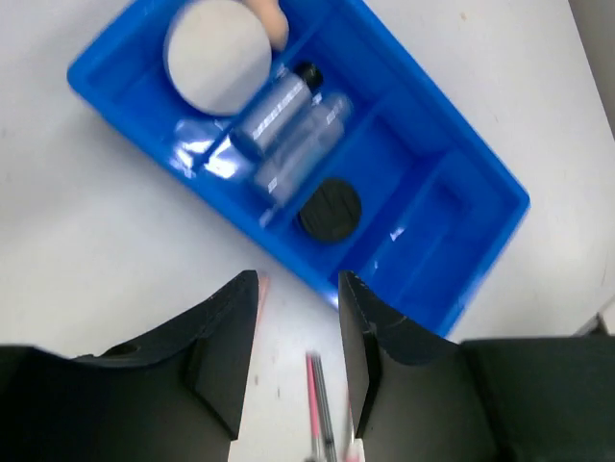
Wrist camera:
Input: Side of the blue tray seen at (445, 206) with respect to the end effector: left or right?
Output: right
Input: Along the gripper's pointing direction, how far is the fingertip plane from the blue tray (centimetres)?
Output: 20.6 centimetres
